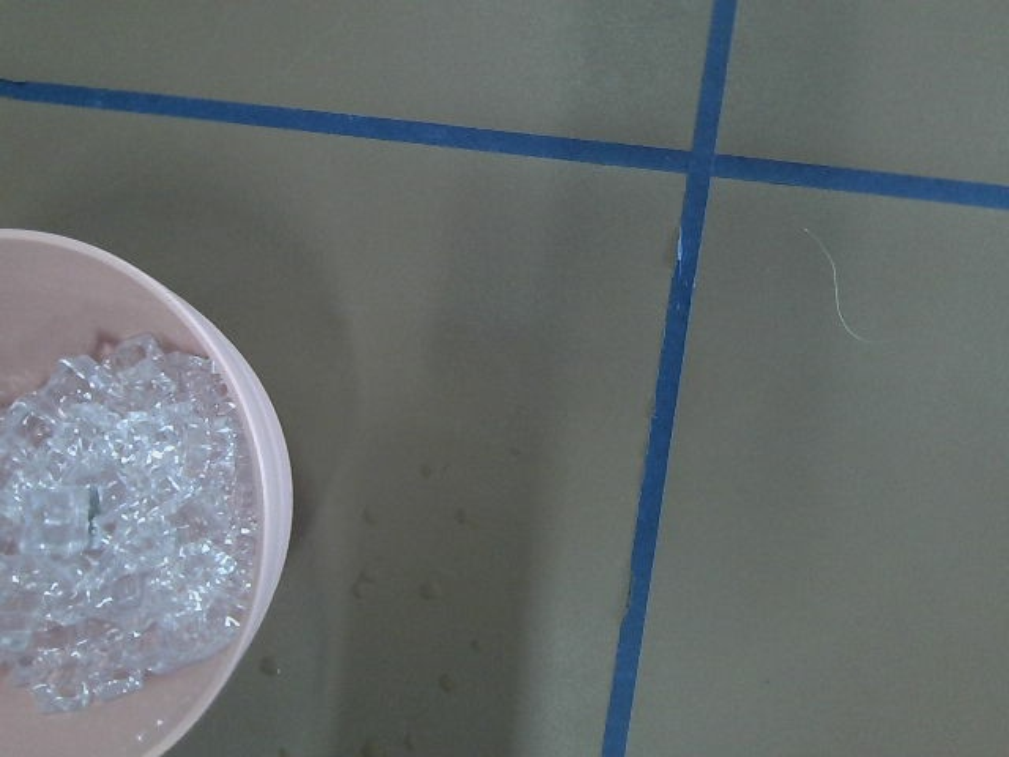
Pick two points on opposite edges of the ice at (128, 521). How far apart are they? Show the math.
Actual size ≈ 14.9 cm
Opposite edges: (128, 339), (128, 693)
Size in pixels = 693 - 339 = 354 px
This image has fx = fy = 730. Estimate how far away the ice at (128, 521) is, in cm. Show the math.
Depth = focal length · actual size / size in pixels = 730 · 14.9 / 354 = 30.7 cm
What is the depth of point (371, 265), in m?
0.34
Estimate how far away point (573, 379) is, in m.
0.33
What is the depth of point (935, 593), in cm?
31.0
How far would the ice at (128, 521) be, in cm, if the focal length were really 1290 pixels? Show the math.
Depth = focal length · actual size / size in pixels = 1290 · 14.9 / 354 = 54.3 cm
